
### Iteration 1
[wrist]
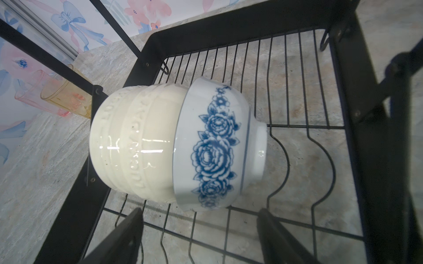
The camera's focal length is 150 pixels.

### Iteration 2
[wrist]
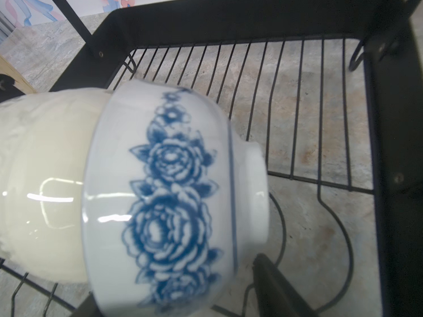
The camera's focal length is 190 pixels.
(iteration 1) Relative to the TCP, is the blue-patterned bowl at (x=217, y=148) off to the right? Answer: yep

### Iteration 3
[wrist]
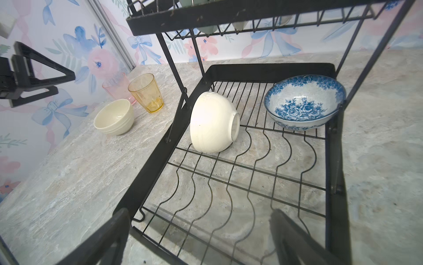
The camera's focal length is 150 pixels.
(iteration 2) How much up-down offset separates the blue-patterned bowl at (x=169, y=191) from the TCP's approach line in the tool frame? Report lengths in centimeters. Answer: 4.9cm up

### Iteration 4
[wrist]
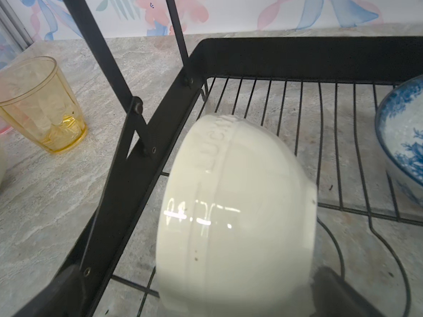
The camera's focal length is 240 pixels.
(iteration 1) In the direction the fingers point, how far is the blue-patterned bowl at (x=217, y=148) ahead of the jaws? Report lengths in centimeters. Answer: approx. 1.5cm
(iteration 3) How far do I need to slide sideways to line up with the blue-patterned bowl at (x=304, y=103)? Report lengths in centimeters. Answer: 21.0cm right
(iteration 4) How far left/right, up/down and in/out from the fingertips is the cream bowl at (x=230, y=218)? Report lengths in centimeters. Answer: 1.4cm right / 2.0cm up / 1.0cm forward
